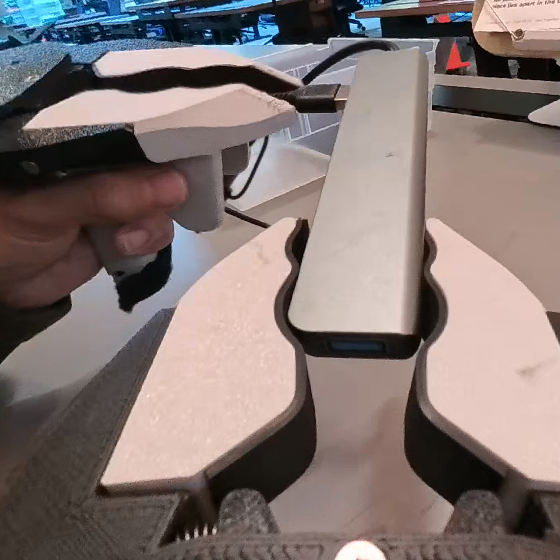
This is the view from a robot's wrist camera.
Question: How much further from the camera does the surface at (140, 94) appear to be than the surface at (522, 505), in inches?
Answer: 4.6 inches

Question: Estimate how far from the lens the surface at (90, 216) is. Measure in inches.
Answer: 7.7 inches

Question: Is the surface at (337, 311) nearer the camera than the surface at (355, 478), or is it the reverse?
Answer: the surface at (337, 311)

Question: Which object has the greater depth, the surface at (425, 457) or the surface at (500, 48)?
Answer: the surface at (500, 48)

Question: The surface at (140, 94) and the surface at (337, 311): distance, in inches?
Answer: 5.0 inches

Question: distance the surface at (500, 48) and the surface at (90, 216)
Measure in inches.
Answer: 17.2 inches

